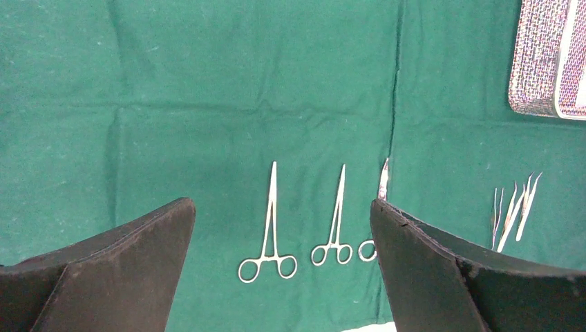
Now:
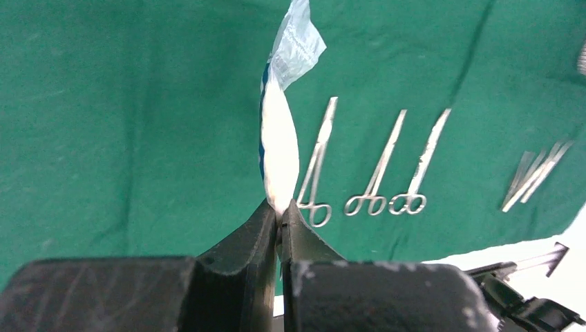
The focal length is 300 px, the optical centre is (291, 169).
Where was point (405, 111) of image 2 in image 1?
[344, 165]
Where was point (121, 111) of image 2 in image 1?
[106, 190]
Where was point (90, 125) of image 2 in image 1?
[84, 203]
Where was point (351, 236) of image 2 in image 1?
[326, 286]
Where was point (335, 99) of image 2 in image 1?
[275, 163]
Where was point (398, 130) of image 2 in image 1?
[343, 182]
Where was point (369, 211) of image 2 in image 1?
[338, 260]
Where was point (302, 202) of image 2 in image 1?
[266, 254]
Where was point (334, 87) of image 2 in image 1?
[273, 154]
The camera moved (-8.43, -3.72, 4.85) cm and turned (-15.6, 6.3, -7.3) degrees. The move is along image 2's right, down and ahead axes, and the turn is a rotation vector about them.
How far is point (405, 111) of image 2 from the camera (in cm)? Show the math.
Same point in image 1: (344, 165)
Lens distortion: small
Corrected for the turn = (344, 165) rotated by (15.6, -6.3, 7.3) degrees = (317, 87)
Parallax in x = 317 − 405 = -88 px
Pixels from centre = 317 − 291 = 26 px
Depth = (focal length × move right − pixels from centre × move ahead) / parallax = (300 × (-8.43) − 26 × 4.85) / (-88) = (-2529 − 126.1) / (-88) = -2655.1 / (-88) = 30.2 cm
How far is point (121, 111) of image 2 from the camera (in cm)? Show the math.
Same point in image 1: (106, 190)
Lens distortion: small
Corrected for the turn = (106, 190) rotated by (15.6, -6.3, 7.3) degrees = (54, 77)
Parallax in x = 54 − 121 = -67 px
Pixels from centre = 54 − 291 = -237 px
Depth = (focal length × move right − pixels from centre × move ahead) / parallax = (300 × (-8.43) − (-237) × 4.85) / (-67) = (-2529 − (-1149.45)) / (-67) = -1379.55 / (-67) = 20.6 cm
